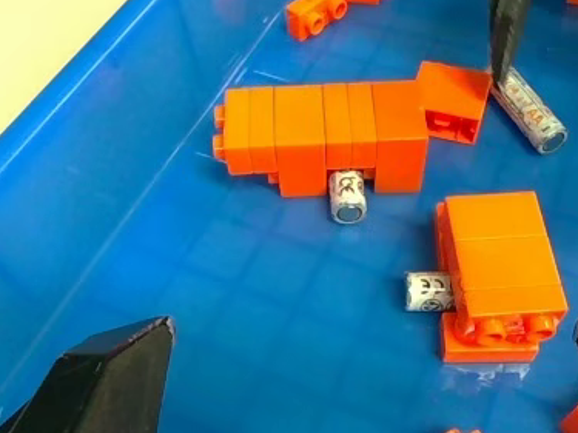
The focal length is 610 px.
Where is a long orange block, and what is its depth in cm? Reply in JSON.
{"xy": [399, 120], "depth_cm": 21.0}
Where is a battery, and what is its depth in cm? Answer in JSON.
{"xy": [544, 130], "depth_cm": 22.8}
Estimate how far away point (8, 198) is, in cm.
17.4
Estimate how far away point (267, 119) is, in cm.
21.2
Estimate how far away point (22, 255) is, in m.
0.185
